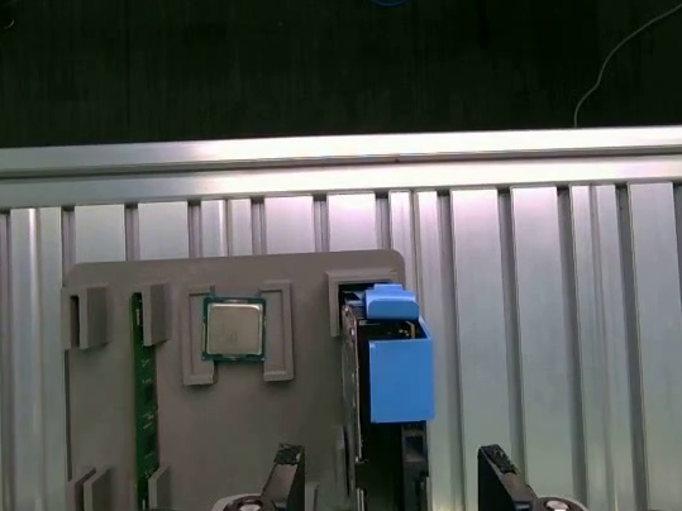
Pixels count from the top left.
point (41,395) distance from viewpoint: 313 mm
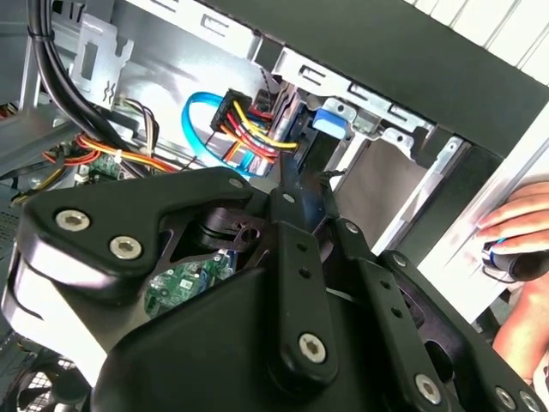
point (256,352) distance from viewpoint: 66 mm
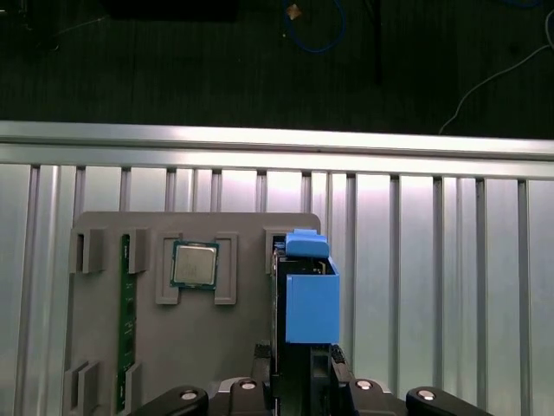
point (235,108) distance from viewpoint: 1114 mm
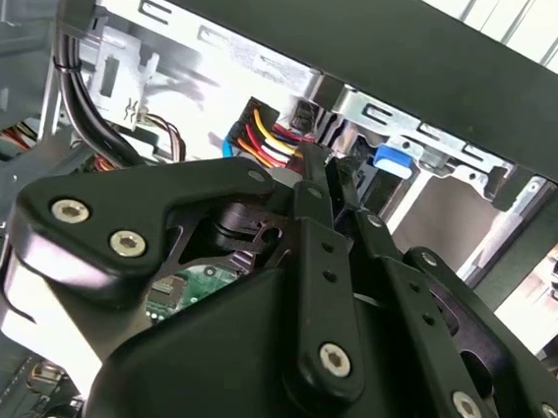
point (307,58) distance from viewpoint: 139 mm
